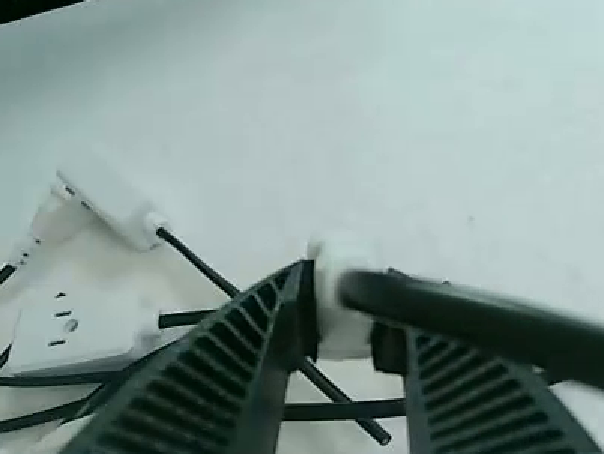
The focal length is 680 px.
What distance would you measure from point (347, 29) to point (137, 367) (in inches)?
7.81

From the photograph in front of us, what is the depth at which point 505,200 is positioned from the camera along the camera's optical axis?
267 millimetres

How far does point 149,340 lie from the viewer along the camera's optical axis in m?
0.268

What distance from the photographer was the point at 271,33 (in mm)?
367

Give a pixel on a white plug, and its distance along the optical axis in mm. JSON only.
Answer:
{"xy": [335, 271], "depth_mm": 125}

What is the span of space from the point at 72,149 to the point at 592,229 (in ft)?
0.829

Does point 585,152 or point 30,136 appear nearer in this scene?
point 585,152

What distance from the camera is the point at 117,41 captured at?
0.400 metres

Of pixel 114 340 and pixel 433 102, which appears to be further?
pixel 433 102

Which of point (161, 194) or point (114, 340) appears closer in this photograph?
point (114, 340)

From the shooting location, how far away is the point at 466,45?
1.052ft

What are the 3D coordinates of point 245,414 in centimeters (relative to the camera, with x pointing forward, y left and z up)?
(9.6, 0.8, -2.5)

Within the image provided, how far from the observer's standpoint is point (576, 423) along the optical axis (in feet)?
0.280

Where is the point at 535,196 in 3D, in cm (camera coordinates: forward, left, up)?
(26.4, -9.3, 1.2)

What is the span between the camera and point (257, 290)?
0.406 feet

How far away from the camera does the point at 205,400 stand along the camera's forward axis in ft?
0.316

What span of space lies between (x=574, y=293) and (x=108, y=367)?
6.79 inches

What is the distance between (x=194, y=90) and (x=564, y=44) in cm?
18.6
